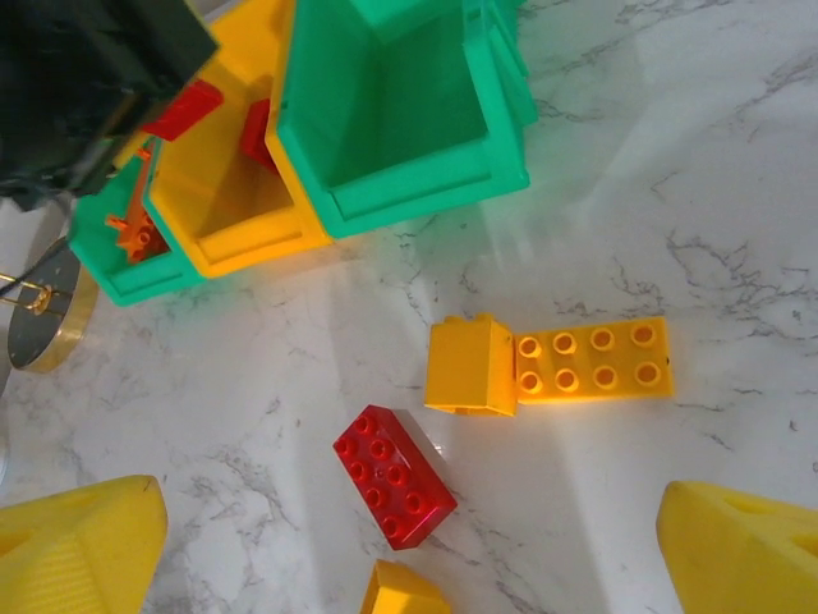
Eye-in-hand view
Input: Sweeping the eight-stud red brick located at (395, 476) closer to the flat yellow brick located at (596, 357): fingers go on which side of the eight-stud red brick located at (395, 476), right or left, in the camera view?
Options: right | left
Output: left
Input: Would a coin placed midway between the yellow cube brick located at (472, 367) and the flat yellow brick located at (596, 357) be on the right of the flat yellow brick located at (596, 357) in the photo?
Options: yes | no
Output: no
